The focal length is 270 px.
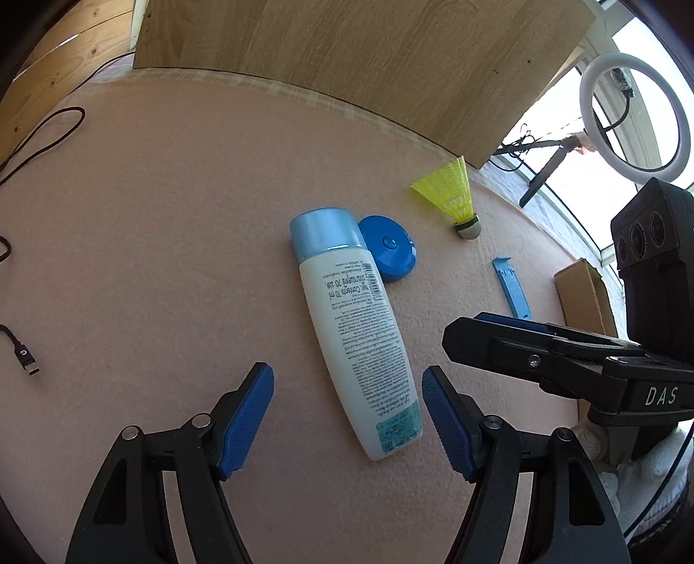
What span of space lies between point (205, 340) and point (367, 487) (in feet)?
0.404

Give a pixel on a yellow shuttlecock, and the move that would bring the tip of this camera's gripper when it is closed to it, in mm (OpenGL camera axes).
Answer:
(453,195), offset (96, 126, -87)

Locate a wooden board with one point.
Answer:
[347,57]

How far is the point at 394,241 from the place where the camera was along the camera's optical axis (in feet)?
0.610

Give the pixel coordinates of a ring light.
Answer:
(633, 113)

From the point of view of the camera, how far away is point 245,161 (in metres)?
0.177

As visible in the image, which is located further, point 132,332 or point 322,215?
point 322,215

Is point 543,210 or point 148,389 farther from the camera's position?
point 543,210

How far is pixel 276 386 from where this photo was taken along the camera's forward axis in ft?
0.429

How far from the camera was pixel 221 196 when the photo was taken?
6.21 inches

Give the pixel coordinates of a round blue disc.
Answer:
[387, 249]

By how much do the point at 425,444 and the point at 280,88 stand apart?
1.240ft

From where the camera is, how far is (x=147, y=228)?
0.128 m

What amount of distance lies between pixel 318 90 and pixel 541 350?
0.348 metres

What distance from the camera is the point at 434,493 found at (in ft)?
0.456

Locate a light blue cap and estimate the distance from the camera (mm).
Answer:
[329,233], 145 mm

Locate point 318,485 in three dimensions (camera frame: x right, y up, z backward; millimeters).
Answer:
(-16, -103, -117)

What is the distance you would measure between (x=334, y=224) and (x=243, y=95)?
0.691ft

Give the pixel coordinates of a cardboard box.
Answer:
(585, 295)

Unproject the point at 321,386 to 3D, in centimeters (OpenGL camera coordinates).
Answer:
(-1.5, -5.0, -14.1)

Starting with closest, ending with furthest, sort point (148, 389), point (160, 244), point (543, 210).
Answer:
point (148, 389) → point (160, 244) → point (543, 210)

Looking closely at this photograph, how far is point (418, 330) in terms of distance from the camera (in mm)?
183

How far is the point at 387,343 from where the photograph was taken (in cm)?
13.7
